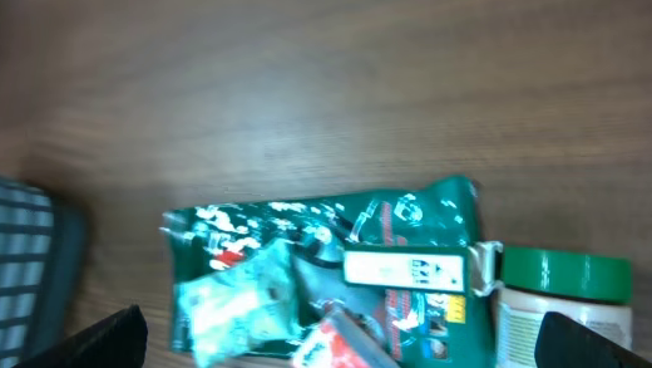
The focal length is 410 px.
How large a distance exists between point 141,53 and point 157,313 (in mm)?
319

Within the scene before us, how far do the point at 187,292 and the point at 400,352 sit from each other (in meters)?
0.198

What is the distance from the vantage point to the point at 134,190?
1.581ft

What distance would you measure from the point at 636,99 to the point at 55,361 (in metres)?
0.325

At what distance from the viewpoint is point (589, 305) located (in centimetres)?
20.1

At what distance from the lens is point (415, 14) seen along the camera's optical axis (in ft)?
1.133

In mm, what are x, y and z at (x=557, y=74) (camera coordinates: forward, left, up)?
(284, -166, 78)

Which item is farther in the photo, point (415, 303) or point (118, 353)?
point (415, 303)

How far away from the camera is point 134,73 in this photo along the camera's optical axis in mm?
520

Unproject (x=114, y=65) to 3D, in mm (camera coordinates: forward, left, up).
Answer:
(544, 279, 156)

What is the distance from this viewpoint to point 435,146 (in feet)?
1.045

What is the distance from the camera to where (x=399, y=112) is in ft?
1.109

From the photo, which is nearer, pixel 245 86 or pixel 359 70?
pixel 359 70

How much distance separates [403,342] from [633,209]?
6.99 inches

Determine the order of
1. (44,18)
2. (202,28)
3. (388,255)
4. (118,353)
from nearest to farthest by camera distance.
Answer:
(118,353) < (388,255) < (202,28) < (44,18)

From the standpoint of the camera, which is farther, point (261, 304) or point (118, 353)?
point (261, 304)

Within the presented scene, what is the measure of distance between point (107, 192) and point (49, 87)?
0.235m

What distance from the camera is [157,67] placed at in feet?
1.642

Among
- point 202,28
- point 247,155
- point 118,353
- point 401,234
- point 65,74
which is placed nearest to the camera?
point 118,353

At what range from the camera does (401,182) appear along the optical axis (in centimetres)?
32.7

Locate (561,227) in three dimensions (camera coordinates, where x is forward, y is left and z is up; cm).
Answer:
(26.8, -15.9, -3.0)

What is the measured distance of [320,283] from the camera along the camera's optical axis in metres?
0.330

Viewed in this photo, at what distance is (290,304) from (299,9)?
0.284 meters
